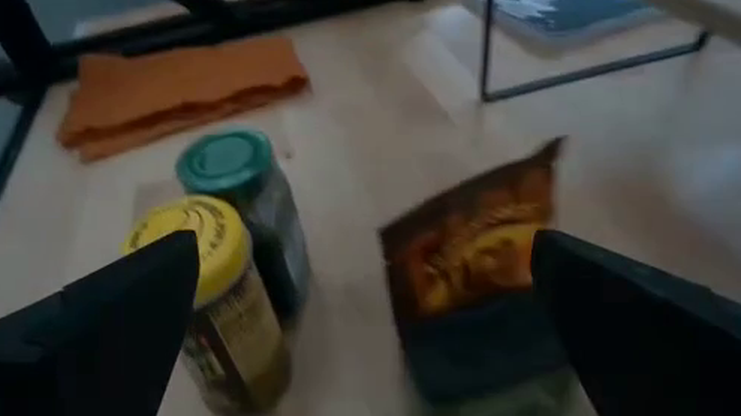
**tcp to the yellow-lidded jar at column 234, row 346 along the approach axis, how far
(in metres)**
0.062 m

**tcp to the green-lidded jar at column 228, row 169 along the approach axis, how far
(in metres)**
0.100 m

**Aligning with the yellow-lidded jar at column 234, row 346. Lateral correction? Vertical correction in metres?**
0.046 m to the left, then 0.081 m down

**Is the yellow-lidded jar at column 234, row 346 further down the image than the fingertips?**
yes

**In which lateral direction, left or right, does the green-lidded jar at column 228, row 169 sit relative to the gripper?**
left

